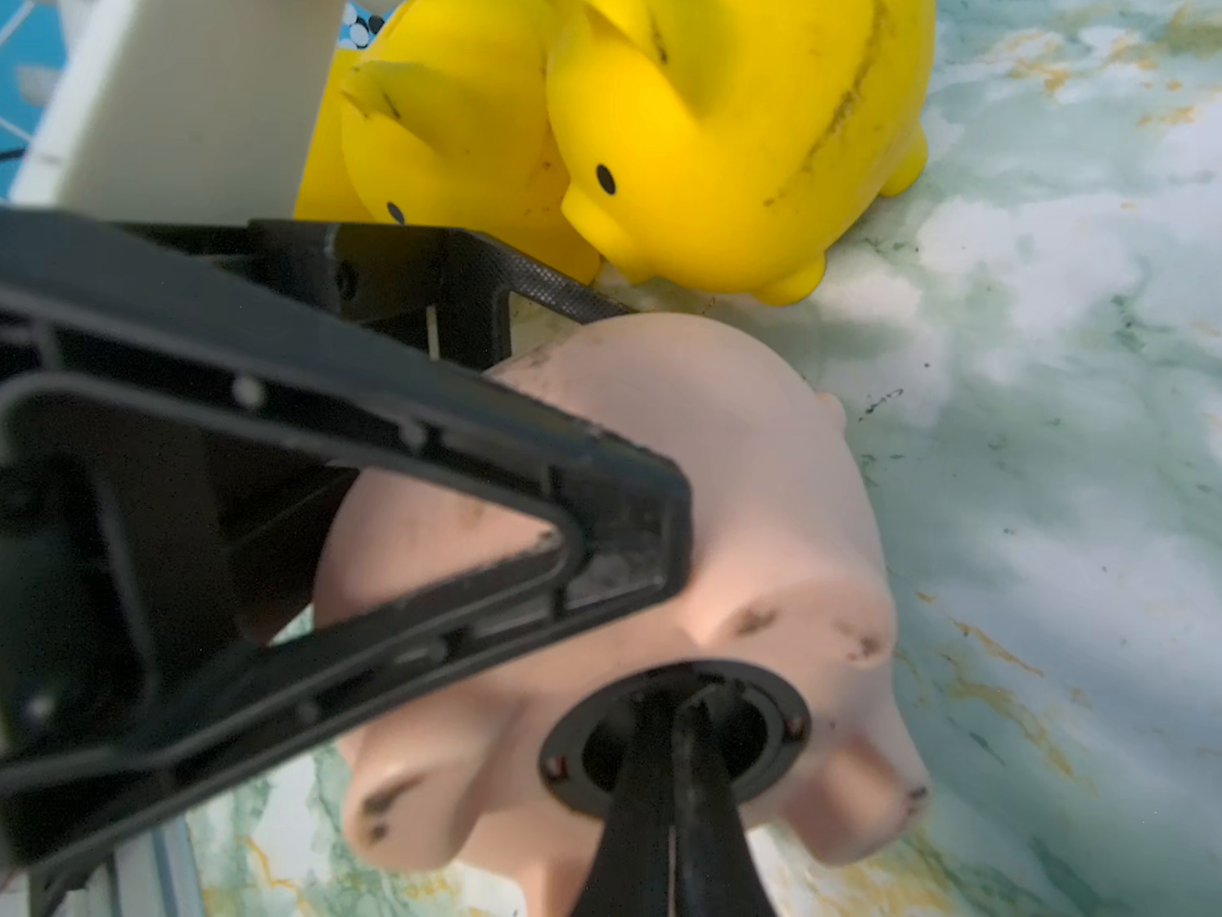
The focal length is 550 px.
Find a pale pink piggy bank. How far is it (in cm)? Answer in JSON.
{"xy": [786, 604], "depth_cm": 7.4}
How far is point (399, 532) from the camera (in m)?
0.082
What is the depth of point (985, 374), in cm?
15.3
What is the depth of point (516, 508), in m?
0.065
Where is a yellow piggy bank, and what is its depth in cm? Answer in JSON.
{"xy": [743, 51], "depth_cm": 12.3}
